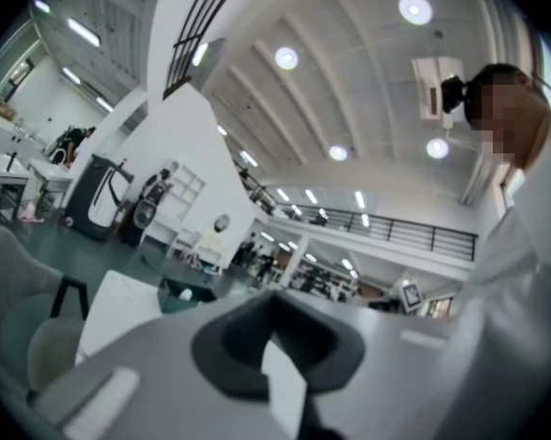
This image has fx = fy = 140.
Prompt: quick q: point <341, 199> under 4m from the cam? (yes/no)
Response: no

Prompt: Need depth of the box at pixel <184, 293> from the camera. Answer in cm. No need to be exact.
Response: approx. 48cm

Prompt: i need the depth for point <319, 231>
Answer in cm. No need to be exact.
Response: approx. 463cm

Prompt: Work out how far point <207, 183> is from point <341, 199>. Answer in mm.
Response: approx. 6493mm

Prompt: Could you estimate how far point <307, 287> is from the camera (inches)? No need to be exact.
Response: approx. 101in

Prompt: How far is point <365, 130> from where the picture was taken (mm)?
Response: approx. 3993mm

